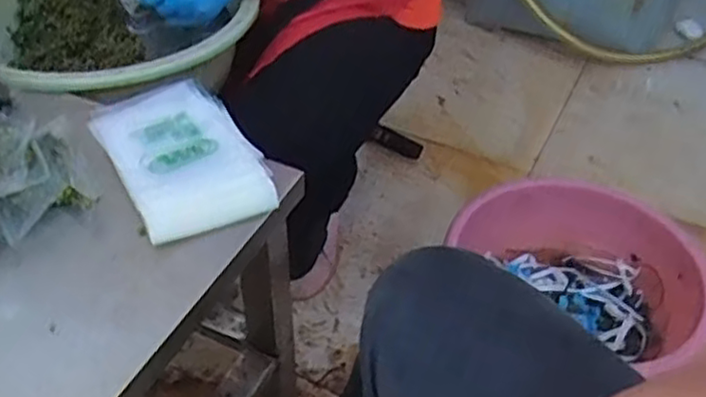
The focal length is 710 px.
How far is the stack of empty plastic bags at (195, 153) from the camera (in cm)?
65.4
